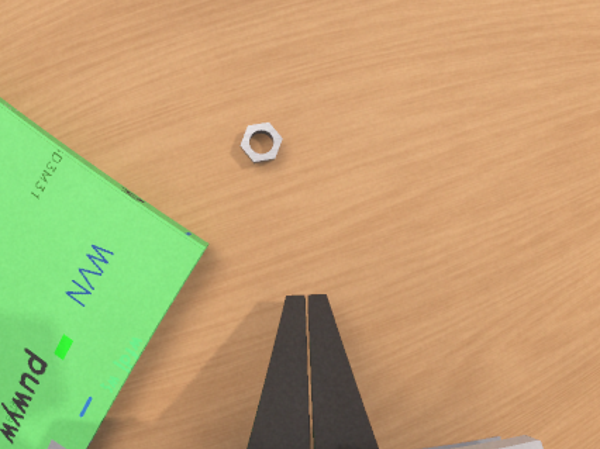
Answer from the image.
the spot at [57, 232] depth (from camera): 12.8 cm.
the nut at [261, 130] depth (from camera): 14.5 cm.
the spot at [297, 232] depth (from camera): 15.4 cm.
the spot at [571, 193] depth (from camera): 16.9 cm.
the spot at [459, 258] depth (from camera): 16.3 cm.
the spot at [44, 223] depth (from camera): 12.8 cm.
